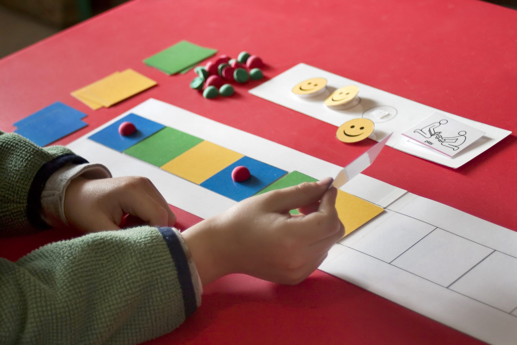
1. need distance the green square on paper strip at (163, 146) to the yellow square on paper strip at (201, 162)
The distance is about 0.059 meters.
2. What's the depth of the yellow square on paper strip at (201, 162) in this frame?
I'd estimate 0.804 meters.
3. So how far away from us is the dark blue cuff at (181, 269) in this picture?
Approximately 0.633 meters.
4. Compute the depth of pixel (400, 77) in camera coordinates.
Estimated at 0.881 meters.
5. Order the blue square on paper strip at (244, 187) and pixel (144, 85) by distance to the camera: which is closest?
That's the blue square on paper strip at (244, 187).
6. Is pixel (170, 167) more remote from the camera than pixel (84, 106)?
no
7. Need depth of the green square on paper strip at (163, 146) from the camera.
Depth: 0.840 meters.
